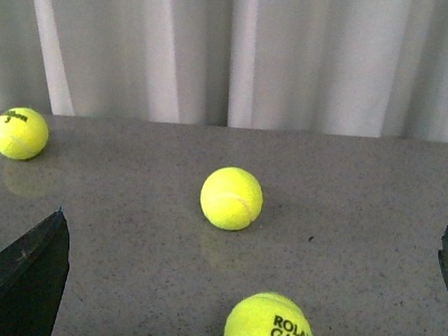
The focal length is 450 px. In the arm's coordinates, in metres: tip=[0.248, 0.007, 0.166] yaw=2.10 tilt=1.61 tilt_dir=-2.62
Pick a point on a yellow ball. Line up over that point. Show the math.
Yellow ball: pixel (269, 335)
Going straight down, the gripper lands: below the image
Error right in the image ≈ 0.030 m
Error up in the image ≈ 0.132 m
Image right, in the arm's axes = (cos(yaw), sin(yaw)) = (cos(2.10), sin(2.10)) = (-0.505, 0.863)
Image up, in the arm's axes = (-sin(yaw), cos(yaw)) = (-0.863, -0.505)
Move = error right * image right + error up * image up = 0.030 * (-0.505, 0.863) + 0.132 * (-0.863, -0.505) = (-0.129, -0.041) m
Target = tip + move = (0.248, 0.007) + (-0.129, -0.041) = (0.119, -0.034) m
Length of the move = sqrt((-0.129)^2 + (-0.041)^2) = 0.135 m
Lined up already (within 0.02 m)? 0.135 >= 0.02, so no
